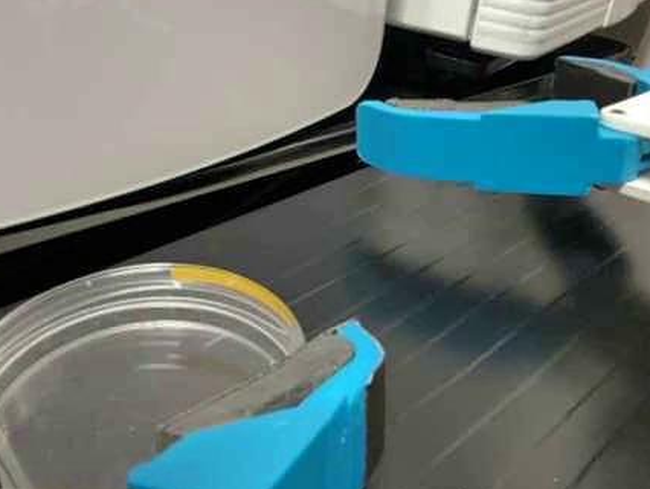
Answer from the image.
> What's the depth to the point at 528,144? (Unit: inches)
10.9 in.
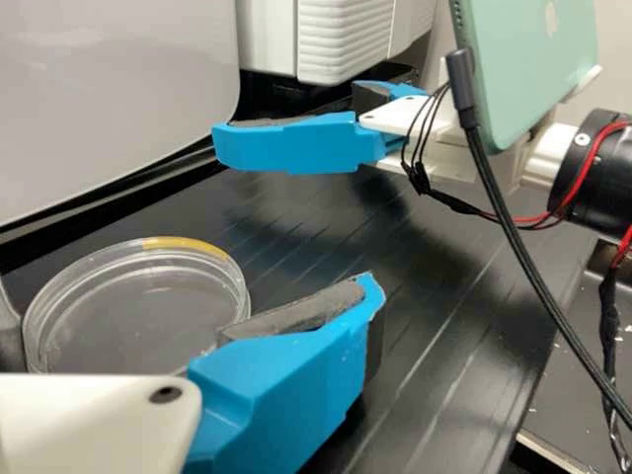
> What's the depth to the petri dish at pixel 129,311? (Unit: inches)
9.2 in.
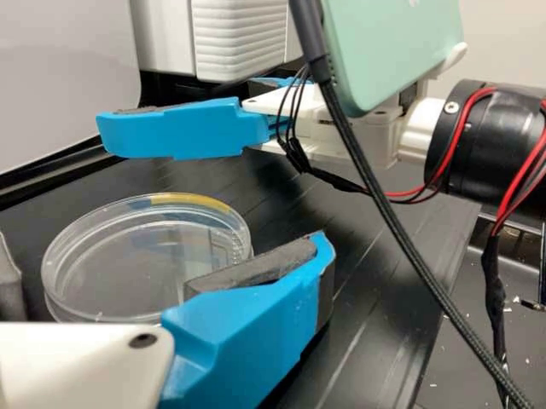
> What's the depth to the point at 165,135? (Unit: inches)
10.0 in.
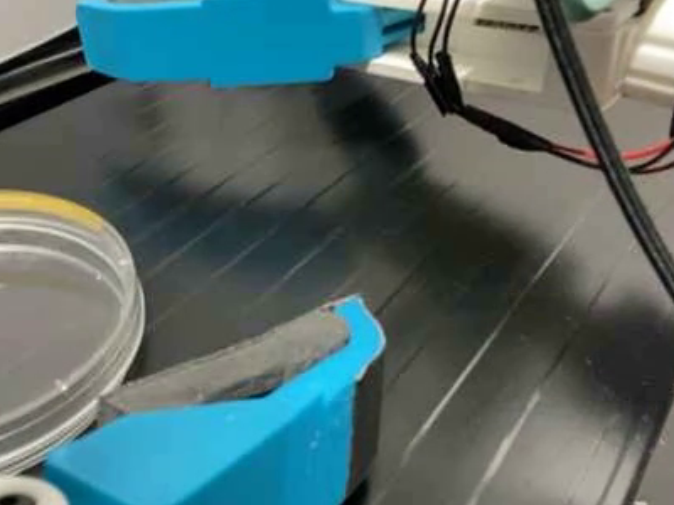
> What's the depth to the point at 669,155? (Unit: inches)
9.6 in.
